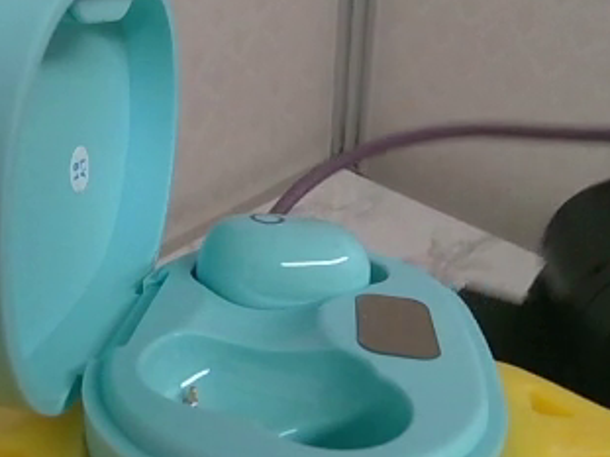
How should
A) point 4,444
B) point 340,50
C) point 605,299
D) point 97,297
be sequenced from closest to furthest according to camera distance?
point 4,444 → point 97,297 → point 605,299 → point 340,50

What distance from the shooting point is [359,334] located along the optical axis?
8.1 centimetres

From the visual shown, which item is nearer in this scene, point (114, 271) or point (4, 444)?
point (4, 444)

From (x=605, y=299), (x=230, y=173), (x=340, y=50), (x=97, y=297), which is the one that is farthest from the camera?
(x=340, y=50)

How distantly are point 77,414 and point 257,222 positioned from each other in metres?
0.033

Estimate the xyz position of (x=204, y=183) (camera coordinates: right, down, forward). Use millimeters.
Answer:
(-114, -52, 871)

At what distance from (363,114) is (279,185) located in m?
0.150

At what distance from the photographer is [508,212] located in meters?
0.925

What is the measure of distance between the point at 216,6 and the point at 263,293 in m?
0.725

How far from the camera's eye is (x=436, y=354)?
7.8 centimetres

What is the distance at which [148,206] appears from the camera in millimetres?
103

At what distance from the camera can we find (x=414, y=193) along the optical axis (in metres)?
1.009

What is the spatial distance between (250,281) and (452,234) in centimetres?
79.3

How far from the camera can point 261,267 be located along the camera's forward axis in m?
0.089

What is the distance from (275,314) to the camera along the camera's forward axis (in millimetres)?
86

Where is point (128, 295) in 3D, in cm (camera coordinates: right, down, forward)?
(-2.1, 0.8, 9.3)

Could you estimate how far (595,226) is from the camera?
0.260 m

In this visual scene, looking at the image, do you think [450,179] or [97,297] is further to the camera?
[450,179]

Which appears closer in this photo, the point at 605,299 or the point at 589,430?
the point at 589,430

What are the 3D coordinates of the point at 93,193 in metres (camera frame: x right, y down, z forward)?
(-0.026, -0.004, 0.093)

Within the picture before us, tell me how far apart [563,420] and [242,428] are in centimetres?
3.2

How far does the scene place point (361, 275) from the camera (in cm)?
9.4
